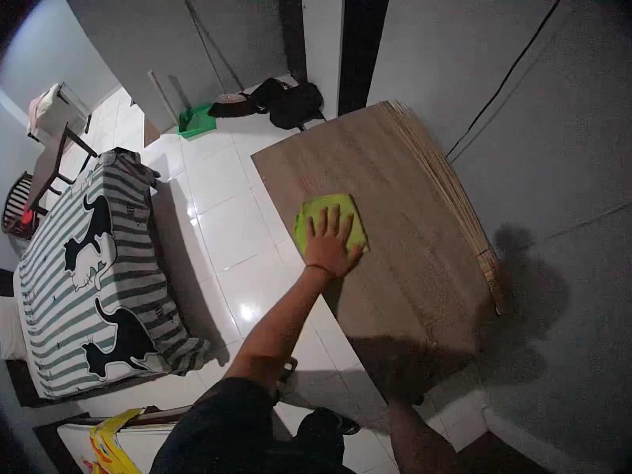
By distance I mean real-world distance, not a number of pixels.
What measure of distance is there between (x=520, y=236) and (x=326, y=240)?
580mm

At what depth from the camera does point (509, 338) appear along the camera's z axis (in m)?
0.506

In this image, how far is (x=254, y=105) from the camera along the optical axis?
1646 mm

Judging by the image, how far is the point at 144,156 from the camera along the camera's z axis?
1.656 m

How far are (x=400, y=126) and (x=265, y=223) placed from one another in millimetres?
996

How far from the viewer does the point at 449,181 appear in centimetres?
61.2

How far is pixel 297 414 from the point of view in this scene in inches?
39.66

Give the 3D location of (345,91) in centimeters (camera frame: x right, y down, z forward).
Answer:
(14.1, -73.6, 106.3)

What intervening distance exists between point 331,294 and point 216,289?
3.324 feet

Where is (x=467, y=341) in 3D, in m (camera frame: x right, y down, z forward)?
(0.396, 0.277, 0.503)

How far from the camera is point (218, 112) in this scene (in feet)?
5.381

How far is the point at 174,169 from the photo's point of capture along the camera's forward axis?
5.347 ft

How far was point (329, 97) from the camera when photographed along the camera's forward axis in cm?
122.7

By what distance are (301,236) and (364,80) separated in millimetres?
847

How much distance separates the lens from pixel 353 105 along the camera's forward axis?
111.2 cm

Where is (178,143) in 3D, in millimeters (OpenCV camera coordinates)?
(-1173, -788, 1708)
